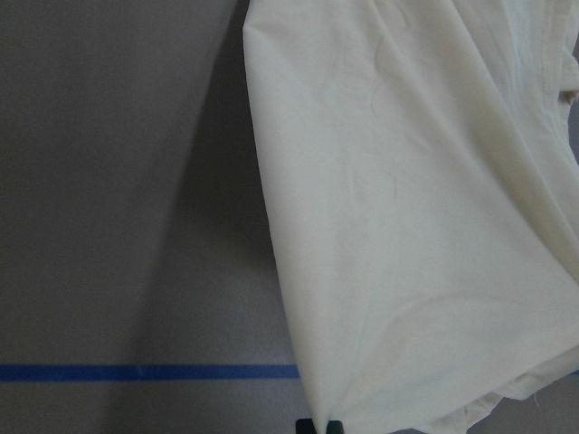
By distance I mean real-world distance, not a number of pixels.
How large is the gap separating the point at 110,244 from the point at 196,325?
70 mm

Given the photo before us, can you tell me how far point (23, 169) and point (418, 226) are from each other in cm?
23.7

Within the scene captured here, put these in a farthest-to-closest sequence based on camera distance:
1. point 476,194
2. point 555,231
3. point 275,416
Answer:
point 555,231 > point 476,194 > point 275,416

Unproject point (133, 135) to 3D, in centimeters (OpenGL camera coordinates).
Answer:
(-8.8, 4.7, -23.7)

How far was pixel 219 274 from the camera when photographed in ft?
0.860

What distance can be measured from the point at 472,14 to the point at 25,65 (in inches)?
11.93

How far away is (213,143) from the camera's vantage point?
253 millimetres

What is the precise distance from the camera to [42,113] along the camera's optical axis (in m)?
0.219

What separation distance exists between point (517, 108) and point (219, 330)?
0.293 meters

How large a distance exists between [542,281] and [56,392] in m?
0.360

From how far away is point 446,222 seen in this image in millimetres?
296

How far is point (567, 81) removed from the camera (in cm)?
36.8

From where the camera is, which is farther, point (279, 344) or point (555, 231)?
point (555, 231)

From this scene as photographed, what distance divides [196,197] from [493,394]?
10.11 inches

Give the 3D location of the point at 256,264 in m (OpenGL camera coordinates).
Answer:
(-0.021, -0.029, -0.270)

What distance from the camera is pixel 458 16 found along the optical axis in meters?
0.306

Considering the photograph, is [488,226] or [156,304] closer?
[156,304]

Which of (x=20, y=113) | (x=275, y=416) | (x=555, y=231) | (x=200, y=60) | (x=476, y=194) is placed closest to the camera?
(x=20, y=113)

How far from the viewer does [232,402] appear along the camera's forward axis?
0.854 ft

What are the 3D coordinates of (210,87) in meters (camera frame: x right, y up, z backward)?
(-0.047, 0.078, -0.249)

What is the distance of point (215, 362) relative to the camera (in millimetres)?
261

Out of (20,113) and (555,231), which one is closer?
(20,113)

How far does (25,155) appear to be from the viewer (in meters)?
0.218
